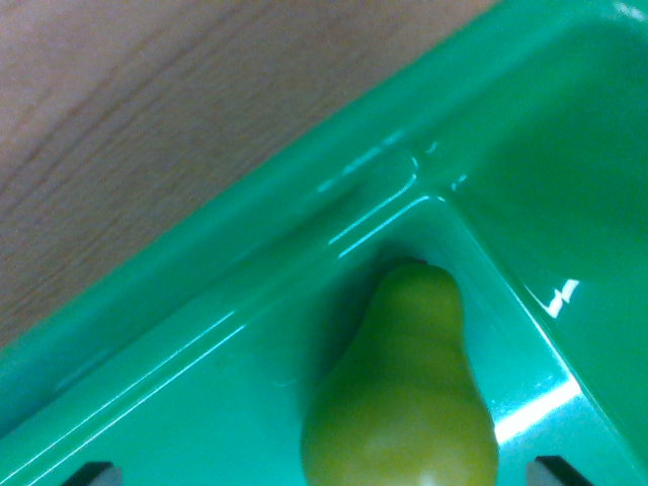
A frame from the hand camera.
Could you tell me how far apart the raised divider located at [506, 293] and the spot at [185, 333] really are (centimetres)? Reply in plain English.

A straight line from the raised divider located at [506, 293] to the spot at [185, 333] would be 12.4 centimetres long.

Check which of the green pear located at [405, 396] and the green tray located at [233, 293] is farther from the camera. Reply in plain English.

Between the green pear located at [405, 396] and the green tray located at [233, 293], the more distant from the lens is the green tray.

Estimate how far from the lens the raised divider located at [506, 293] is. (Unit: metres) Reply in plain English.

Seen from the camera, the raised divider located at [506, 293] lies at a depth of 0.243 metres.

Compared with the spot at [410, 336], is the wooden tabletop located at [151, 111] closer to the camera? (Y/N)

N.

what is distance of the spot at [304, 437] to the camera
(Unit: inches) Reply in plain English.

The distance between the lens and the spot at [304, 437] is 8.0 inches.

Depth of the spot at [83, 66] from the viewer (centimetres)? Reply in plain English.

Looking through the camera, the spot at [83, 66] is about 23.0 centimetres away.

